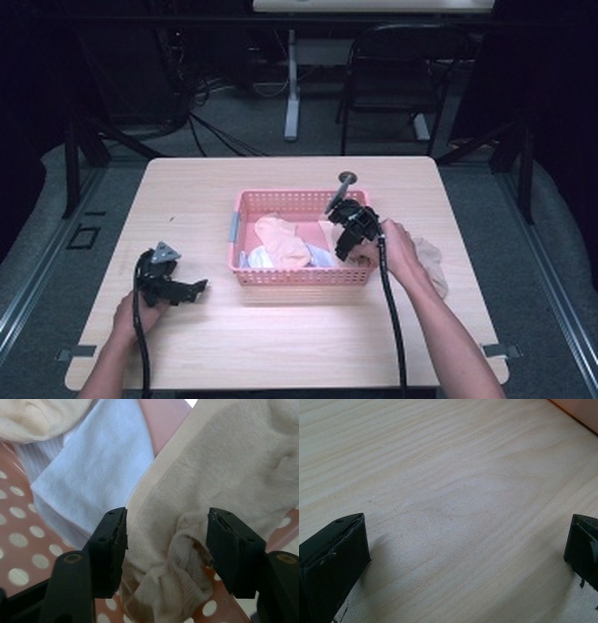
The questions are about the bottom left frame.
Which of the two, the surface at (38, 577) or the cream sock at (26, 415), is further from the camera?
the cream sock at (26, 415)
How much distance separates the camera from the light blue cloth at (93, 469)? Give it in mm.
122 millimeters
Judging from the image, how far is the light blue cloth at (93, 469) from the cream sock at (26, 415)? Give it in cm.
5.1 centimeters
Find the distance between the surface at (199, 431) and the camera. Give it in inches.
5.4 inches
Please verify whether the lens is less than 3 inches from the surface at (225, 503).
no
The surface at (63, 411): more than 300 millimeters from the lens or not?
no
